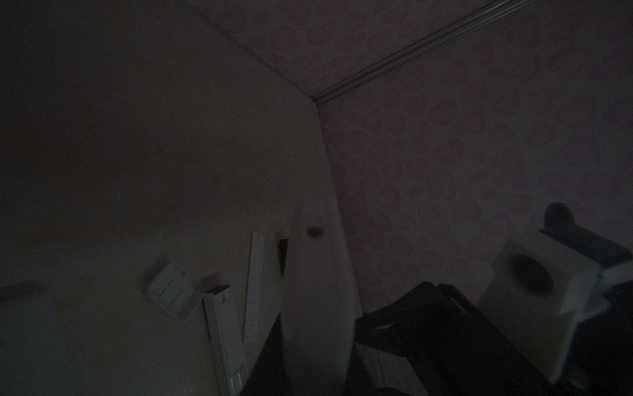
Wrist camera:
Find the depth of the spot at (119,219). About 8.4 in.
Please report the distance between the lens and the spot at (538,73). Its depth is about 21.7 in.
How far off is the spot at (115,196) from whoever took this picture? Close to 8.5 in.
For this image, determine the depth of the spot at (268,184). About 17.0 in.
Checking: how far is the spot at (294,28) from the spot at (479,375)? It's about 23.0 in.
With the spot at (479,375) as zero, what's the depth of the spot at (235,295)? It's 6.3 in farther away.
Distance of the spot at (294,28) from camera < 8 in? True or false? False
